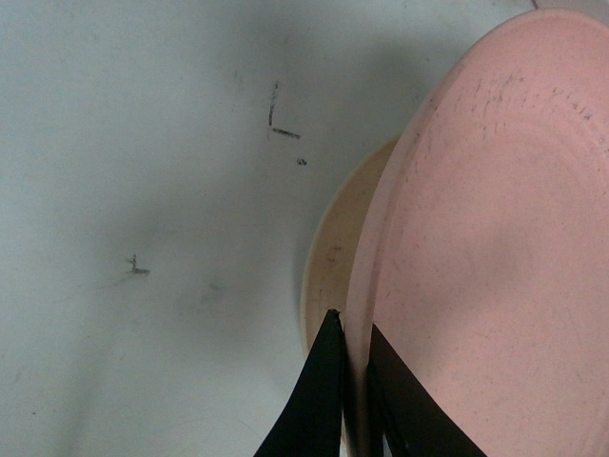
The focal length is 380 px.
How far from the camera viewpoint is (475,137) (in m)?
0.141

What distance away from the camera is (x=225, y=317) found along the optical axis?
0.188 metres

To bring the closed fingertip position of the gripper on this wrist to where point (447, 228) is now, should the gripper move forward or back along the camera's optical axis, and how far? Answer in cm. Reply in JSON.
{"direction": "forward", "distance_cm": 3.2}

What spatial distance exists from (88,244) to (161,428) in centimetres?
9.2

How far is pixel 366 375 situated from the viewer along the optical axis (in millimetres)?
78

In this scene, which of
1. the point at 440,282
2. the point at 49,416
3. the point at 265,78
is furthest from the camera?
the point at 265,78

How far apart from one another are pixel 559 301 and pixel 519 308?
0.098ft

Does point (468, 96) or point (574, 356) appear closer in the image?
point (468, 96)

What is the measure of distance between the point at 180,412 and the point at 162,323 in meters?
0.043

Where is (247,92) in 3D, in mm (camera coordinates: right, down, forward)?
(-30, -77, 205)

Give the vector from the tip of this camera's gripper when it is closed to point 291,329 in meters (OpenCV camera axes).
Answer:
(-0.015, 0.028, 0.094)

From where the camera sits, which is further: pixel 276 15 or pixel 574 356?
pixel 276 15

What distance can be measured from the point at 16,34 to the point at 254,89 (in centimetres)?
11.2

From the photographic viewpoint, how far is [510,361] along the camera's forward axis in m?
0.152

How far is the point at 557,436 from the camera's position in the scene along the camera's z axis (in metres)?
0.171

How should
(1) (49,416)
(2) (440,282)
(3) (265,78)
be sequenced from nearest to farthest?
1. (2) (440,282)
2. (1) (49,416)
3. (3) (265,78)

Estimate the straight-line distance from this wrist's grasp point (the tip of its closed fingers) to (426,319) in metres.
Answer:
0.043

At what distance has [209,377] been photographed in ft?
0.599

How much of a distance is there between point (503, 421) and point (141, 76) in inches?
8.96

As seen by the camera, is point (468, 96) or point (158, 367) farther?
point (158, 367)

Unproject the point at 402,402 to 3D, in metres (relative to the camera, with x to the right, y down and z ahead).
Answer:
(0.018, 0.031, 0.069)

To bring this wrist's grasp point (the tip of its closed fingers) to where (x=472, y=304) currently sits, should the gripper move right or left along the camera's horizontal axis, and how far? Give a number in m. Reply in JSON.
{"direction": "right", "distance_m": 0.053}

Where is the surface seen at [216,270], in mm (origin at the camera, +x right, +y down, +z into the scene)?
(-44, 18, 189)

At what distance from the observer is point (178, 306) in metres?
0.182

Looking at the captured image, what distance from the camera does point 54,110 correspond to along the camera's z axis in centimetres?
17.7

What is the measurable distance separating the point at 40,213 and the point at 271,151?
11.3 centimetres

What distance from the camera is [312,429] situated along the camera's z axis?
62 mm
